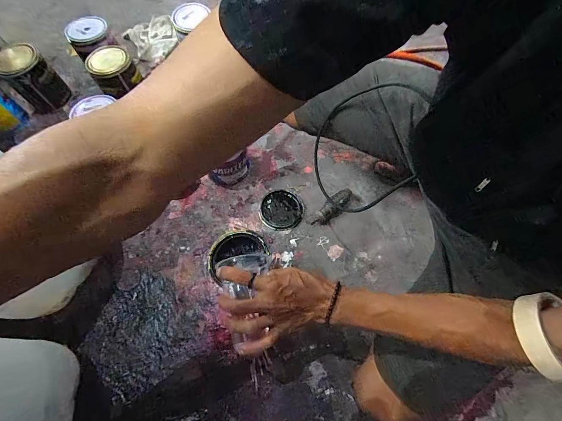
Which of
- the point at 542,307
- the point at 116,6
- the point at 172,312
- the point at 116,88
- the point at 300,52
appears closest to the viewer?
the point at 300,52

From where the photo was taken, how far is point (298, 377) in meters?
0.543

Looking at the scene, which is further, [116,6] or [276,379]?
[116,6]

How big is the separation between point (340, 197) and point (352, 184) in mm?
74

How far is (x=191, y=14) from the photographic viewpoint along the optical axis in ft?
2.595

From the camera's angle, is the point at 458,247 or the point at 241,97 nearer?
the point at 241,97

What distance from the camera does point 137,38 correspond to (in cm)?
91.0

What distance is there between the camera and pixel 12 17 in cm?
93.2

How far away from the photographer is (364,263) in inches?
25.15

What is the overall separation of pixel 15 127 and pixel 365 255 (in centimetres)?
95.2

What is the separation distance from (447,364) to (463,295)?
0.105m

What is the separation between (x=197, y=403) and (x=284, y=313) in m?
0.294

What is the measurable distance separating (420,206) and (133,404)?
0.707 m

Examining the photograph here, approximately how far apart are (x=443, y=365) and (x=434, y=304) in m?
0.102

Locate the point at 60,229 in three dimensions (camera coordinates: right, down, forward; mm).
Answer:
(-138, 12, 183)

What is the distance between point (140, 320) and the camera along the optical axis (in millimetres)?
592

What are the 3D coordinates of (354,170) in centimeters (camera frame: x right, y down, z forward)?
(18.5, -10.0, 73.1)

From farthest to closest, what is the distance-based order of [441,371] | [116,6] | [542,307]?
[116,6]
[441,371]
[542,307]

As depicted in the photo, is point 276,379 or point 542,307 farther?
point 276,379

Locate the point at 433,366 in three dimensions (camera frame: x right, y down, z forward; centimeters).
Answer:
(21.3, 21.9, 40.9)

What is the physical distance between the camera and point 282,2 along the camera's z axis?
5.57 inches

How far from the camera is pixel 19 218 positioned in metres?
0.169

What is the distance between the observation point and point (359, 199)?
70.8 centimetres
